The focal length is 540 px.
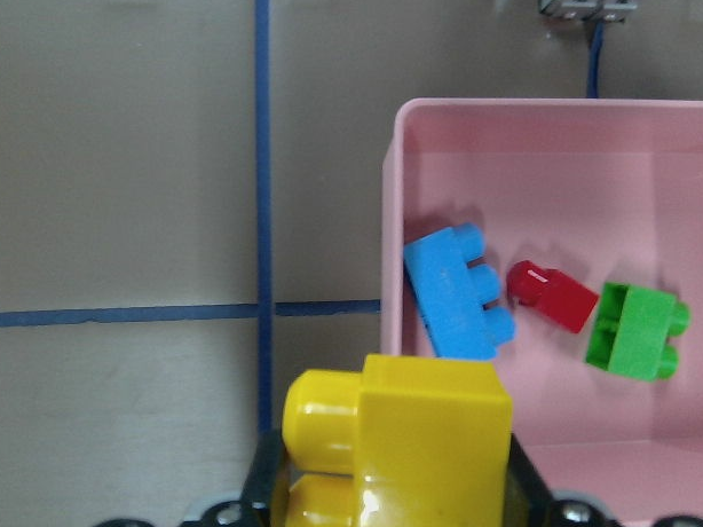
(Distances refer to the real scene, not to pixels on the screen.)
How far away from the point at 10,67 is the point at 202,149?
13.1 centimetres

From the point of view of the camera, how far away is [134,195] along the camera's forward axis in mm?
367

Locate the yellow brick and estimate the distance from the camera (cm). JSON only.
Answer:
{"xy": [401, 446], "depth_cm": 13.7}

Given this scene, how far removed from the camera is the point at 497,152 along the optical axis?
37.9 cm

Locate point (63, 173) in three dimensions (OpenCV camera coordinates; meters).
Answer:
(-0.193, -0.060, 0.361)

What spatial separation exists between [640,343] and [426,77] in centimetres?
23.4

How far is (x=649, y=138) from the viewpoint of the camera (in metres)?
0.354

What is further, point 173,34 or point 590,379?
point 590,379

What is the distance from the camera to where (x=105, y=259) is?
1.216 feet

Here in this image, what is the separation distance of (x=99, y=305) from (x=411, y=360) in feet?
0.955

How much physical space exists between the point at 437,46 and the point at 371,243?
0.145 m

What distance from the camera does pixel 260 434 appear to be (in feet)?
1.295

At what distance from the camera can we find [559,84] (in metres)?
0.381

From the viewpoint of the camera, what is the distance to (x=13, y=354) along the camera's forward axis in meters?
0.374

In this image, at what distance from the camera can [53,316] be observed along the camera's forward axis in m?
0.371

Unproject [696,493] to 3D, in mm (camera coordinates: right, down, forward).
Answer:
(215, 143, 330)

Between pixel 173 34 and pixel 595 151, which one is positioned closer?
pixel 173 34
